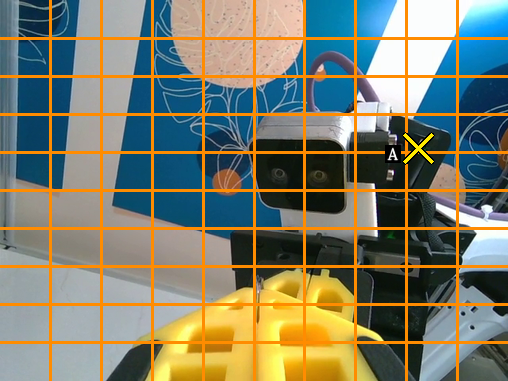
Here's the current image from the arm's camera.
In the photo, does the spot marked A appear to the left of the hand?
Nope

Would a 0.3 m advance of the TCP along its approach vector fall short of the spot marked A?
Nope

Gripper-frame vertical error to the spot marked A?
Up 0.010 m

